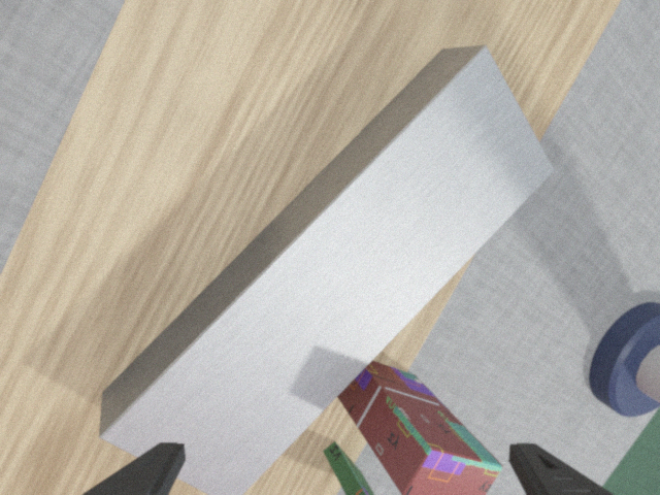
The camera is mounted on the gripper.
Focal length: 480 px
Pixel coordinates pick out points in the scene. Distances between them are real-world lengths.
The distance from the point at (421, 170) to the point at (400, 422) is 12 cm.
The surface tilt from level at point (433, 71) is 90°.
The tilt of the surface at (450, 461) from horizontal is 0°.
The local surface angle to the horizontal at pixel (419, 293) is 0°.
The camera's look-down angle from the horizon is 61°.
